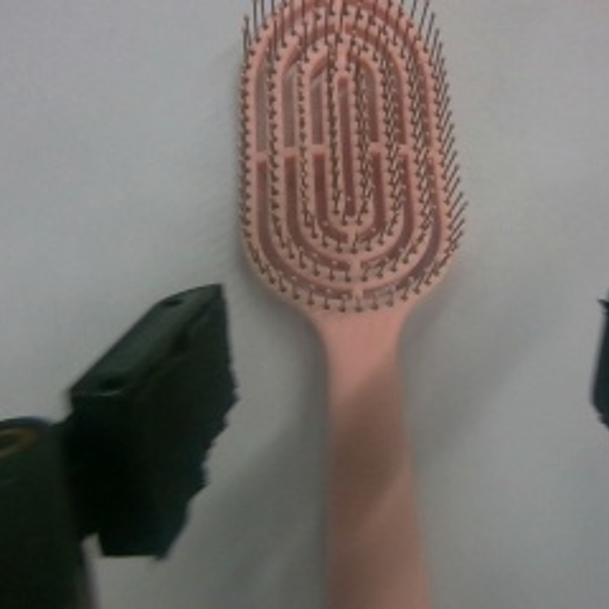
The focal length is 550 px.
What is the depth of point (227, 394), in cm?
10.4
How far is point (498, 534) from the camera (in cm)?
17.3
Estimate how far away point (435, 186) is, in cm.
19.0
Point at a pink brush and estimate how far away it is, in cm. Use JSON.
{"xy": [353, 201], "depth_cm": 18.4}
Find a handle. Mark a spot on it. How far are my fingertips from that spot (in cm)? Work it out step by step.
Where the fingertips would meet: at (409, 341), depth: about 11.4 cm
Handle: at (376, 577), depth: about 14.6 cm
Ahead = object depth - fingertip depth = 14.6 - 11.4 = 3.2 cm
Right of the fingertips: about -0.6 cm
Down from the fingertips: about 6.5 cm
Distance = sqrt(ahead^2 + right^2 + down^2) = sqrt(3.2^2 + (-0.6)^2 + 6.5^2) = 7.3 cm
